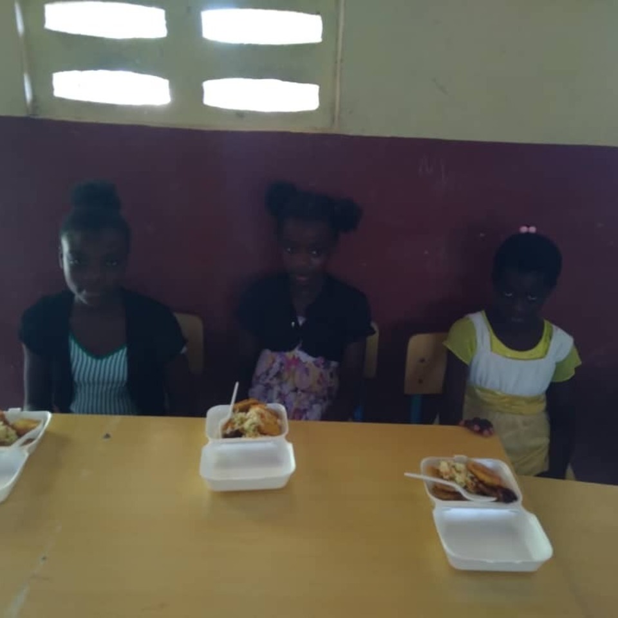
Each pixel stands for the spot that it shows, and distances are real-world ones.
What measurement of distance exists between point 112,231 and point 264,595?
36.2 inches

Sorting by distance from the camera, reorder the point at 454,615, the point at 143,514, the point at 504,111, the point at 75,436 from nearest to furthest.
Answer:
the point at 454,615
the point at 143,514
the point at 75,436
the point at 504,111

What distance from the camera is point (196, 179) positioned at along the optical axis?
1.61m

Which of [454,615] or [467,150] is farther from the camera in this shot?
[467,150]

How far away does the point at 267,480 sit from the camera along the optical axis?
40.0 inches

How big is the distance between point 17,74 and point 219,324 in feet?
2.66

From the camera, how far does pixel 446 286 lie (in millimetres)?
1729

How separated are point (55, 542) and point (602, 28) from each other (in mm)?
1607

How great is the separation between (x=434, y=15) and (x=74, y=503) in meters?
1.31

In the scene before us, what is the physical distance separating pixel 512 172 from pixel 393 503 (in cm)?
99

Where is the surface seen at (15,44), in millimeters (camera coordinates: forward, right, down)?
(1471, -702, -633)

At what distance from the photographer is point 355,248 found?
66.1 inches

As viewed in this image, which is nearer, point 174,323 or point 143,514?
point 143,514

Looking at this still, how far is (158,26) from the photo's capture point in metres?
1.46

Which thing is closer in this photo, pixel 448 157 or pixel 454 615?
pixel 454 615

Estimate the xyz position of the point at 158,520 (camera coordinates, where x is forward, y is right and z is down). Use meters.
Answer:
(0.95, -0.23, 0.33)

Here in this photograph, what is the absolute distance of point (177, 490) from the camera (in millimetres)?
1019

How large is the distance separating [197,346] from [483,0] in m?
1.13

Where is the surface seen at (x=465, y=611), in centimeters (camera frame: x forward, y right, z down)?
(81, 21, 40)

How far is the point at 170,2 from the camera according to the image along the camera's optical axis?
1.44 metres

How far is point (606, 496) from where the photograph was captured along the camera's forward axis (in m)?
1.22

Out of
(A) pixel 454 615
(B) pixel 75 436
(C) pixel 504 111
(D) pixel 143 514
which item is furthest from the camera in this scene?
(C) pixel 504 111

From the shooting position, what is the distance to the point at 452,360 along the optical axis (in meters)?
1.57
